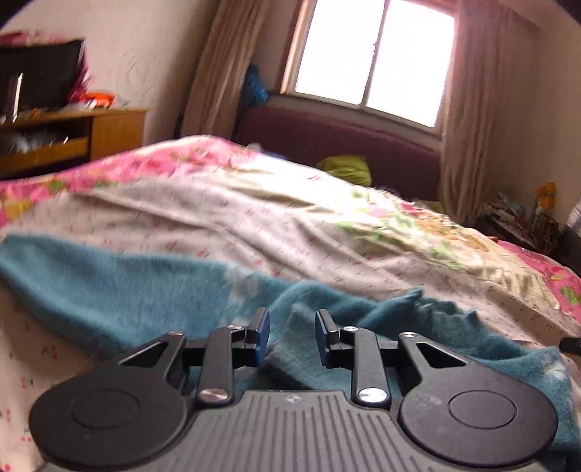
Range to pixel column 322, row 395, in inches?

About 2.4in

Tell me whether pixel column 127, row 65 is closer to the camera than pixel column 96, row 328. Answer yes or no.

No

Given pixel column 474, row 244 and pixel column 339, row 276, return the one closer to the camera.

Pixel column 339, row 276

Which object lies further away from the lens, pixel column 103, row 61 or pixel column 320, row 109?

Pixel column 320, row 109

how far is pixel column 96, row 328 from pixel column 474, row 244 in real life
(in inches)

About 35.6in

